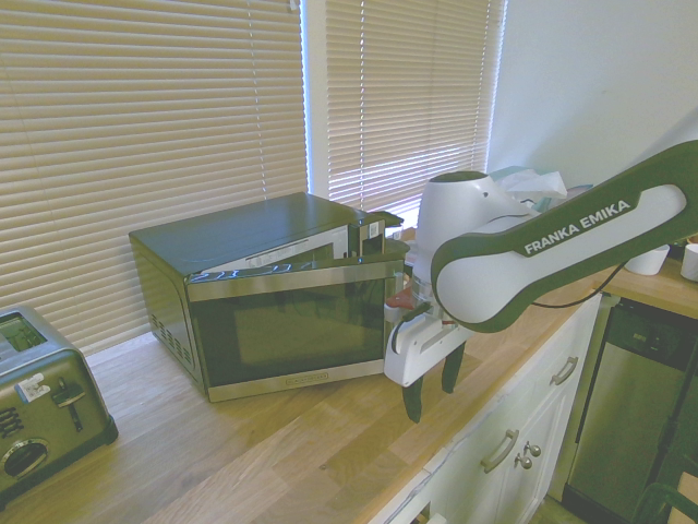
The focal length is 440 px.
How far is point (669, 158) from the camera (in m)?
0.308
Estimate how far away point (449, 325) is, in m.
0.564
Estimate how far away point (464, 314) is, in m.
0.415
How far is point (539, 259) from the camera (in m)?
0.366
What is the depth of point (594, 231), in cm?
33.9
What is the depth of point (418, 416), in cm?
61.1
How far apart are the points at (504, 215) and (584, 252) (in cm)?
13.8
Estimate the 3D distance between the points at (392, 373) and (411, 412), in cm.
10.7
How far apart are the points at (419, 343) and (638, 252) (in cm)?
26.6
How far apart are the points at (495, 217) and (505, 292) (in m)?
0.126
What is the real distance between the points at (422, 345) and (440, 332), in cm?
3.8
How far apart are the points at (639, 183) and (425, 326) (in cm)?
28.4
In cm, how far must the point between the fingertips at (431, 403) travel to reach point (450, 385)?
4.3
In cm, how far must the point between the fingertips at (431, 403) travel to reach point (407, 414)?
4.9
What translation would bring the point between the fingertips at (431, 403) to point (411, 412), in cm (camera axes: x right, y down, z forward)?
-3.5, 0.0, -3.9
